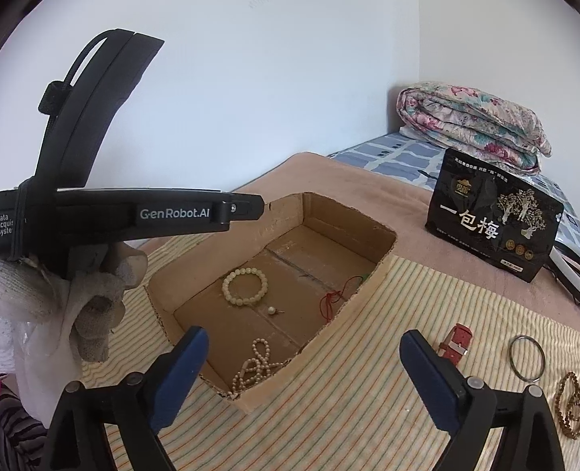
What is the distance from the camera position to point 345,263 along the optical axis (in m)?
0.319

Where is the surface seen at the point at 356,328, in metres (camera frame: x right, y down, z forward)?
(0.072, 0.100, 0.248)

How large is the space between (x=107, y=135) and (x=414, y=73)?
4.935 ft

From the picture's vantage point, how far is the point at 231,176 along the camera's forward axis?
533 millimetres

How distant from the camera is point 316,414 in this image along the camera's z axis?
0.176 m

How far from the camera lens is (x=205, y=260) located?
290mm

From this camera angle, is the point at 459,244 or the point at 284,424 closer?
the point at 284,424

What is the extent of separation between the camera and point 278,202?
1.147 ft

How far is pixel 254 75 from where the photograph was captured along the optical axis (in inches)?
18.07

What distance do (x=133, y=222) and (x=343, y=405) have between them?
21.6 cm

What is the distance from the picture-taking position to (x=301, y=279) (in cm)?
30.4

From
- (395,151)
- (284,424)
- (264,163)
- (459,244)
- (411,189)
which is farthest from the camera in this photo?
(395,151)

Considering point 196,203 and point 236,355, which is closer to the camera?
point 196,203

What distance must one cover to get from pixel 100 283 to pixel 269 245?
0.264 metres

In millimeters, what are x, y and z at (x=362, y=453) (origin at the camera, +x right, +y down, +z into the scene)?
(59, 182, 139)

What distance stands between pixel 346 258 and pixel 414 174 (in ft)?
1.444

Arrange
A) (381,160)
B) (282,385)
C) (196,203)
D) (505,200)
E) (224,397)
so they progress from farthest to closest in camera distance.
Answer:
(381,160)
(505,200)
(282,385)
(224,397)
(196,203)

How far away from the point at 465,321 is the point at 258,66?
60.2 cm

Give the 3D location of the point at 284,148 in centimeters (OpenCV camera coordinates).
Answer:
(-1.5, -22.9, 62.4)

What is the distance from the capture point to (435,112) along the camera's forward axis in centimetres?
84.1

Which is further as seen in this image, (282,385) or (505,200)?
(505,200)

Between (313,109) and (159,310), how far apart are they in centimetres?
63.8

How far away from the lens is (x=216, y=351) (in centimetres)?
22.9
